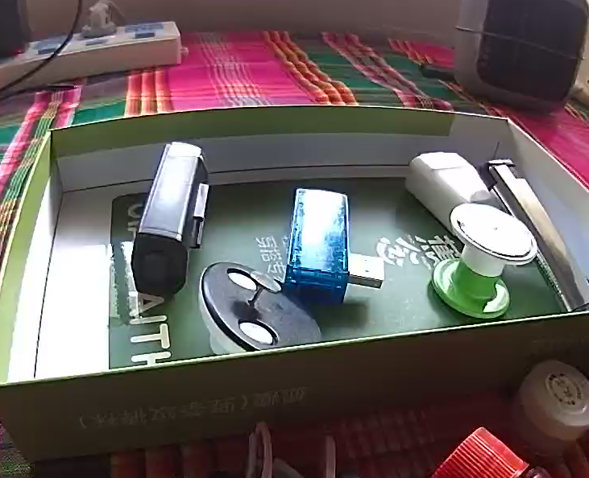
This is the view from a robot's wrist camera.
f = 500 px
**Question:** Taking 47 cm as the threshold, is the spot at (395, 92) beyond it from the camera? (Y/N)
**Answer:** N

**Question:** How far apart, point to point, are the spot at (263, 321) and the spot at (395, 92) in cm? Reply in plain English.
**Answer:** Around 28.8 cm.

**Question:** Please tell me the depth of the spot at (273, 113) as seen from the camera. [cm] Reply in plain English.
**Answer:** Looks like 23.4 cm.

